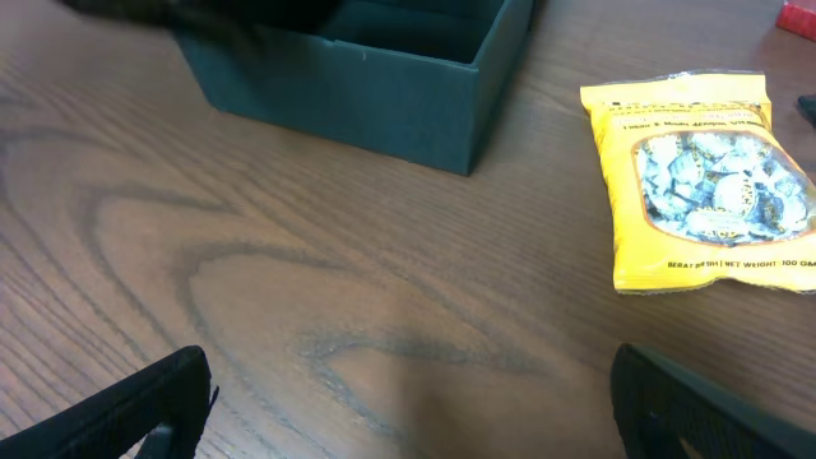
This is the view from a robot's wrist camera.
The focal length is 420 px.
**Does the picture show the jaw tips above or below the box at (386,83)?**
Below

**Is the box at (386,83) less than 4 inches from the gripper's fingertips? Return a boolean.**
False

